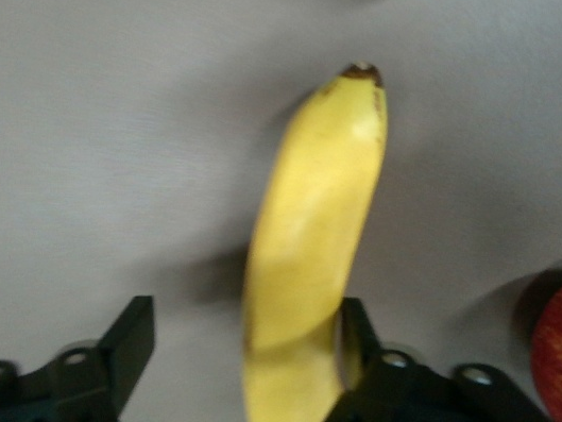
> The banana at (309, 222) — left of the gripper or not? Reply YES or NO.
NO
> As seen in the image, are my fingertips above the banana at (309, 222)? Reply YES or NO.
NO
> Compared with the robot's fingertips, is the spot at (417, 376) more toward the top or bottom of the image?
bottom
